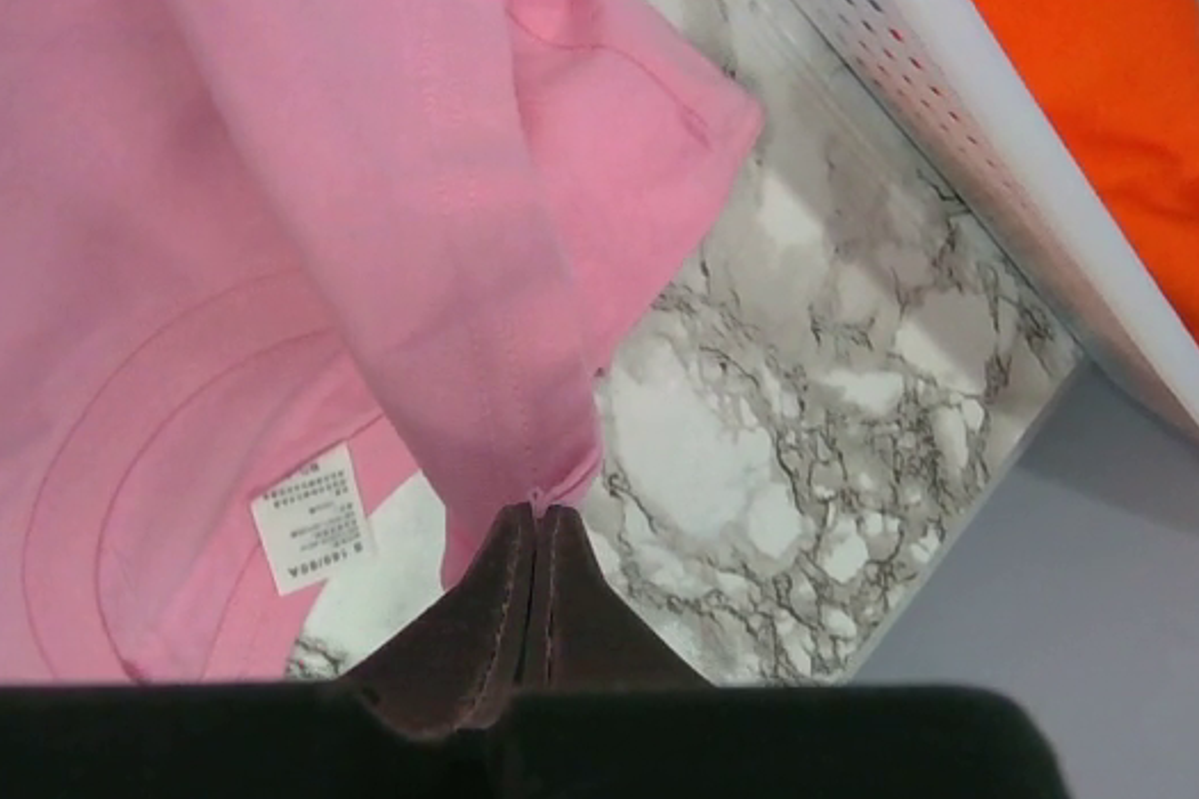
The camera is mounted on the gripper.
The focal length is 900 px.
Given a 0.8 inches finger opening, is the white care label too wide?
Yes.
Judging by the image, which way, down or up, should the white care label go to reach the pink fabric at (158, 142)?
up
